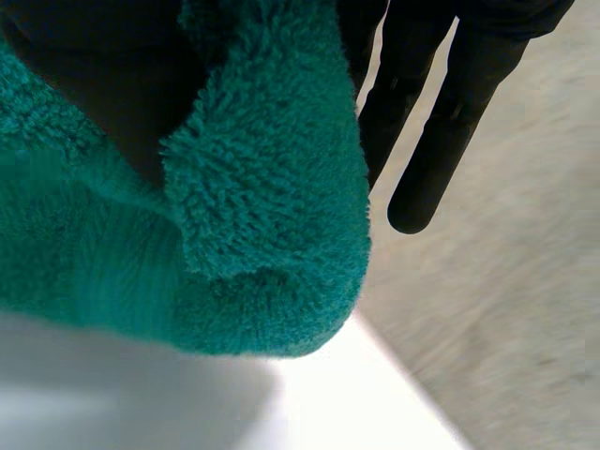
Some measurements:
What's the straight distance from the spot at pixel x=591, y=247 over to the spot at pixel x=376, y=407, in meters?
0.352 m.
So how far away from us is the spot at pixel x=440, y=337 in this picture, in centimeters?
54.0 cm.
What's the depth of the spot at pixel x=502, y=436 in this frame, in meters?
0.465 m.
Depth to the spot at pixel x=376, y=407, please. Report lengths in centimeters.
37.1 cm.
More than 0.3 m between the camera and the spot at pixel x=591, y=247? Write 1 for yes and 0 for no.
1
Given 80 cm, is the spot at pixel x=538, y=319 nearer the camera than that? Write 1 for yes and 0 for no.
1
